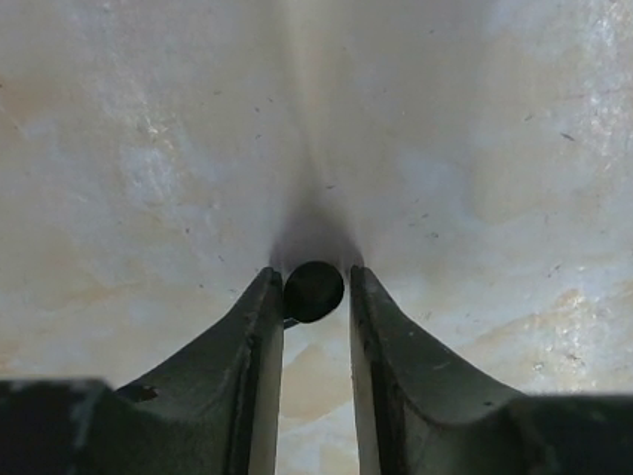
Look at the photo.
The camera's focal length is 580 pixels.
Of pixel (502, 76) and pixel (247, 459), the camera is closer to pixel (247, 459).
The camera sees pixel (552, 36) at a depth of 11.4 cm.
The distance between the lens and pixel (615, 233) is 14.1 cm.
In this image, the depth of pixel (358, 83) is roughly 12.1 cm.
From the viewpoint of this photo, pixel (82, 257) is 15.1 cm away.
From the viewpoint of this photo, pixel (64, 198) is 14.0 cm away.
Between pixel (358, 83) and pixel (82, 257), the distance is 8.5 cm.
